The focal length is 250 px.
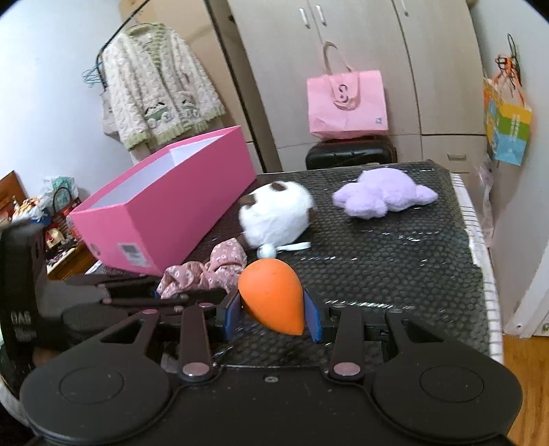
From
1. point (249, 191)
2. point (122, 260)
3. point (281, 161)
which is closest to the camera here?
point (122, 260)

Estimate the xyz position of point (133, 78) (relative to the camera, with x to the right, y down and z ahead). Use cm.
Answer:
(-60.2, -70.9, 84.5)

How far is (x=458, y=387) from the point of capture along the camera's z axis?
4.1 centimetres

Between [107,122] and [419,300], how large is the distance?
5.808 ft

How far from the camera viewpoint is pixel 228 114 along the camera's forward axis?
4.258 feet

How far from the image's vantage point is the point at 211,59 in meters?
1.109

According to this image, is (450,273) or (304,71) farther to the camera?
(304,71)

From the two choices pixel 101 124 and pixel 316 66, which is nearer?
pixel 316 66

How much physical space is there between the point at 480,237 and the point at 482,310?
108 mm

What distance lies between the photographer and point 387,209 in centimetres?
26.1

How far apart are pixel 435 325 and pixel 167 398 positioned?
18.4 centimetres

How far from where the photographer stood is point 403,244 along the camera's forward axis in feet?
0.763

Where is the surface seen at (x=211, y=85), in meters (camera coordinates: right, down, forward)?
(-0.302, -0.782, 1.120)

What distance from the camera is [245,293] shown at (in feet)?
0.438

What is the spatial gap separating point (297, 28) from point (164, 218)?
1.036m

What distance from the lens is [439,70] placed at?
2.296ft

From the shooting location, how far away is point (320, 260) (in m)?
0.252

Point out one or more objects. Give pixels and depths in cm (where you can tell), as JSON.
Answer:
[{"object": "black case", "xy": [350, 153], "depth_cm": 88.9}, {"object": "cloth", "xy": [220, 264], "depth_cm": 23.8}, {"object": "orange teardrop-shaped sponge", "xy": [271, 295], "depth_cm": 12.9}, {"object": "pink tote bag", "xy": [347, 103], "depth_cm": 85.9}, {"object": "colourful bag", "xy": [508, 127]}, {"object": "cardigan", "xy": [154, 93], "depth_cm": 93.7}]
